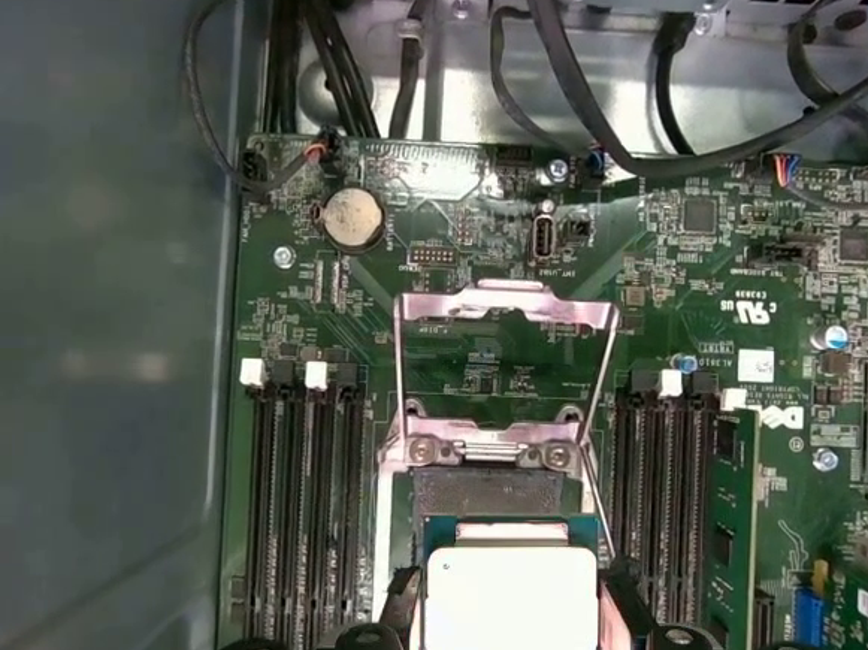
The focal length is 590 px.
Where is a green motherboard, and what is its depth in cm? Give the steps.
Location: (762, 295)
Edges: (231, 392), (865, 420)
Apparent span = √((865 − 231)² + (420 − 392)²) = 635 px
Real span ≈ 22.6 cm
Depth = focal length × real span ÷ apparent span = 590 × 22.6 ÷ 635 = 21.0 cm
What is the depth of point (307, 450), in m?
0.203
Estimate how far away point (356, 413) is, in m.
0.203
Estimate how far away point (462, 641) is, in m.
0.145
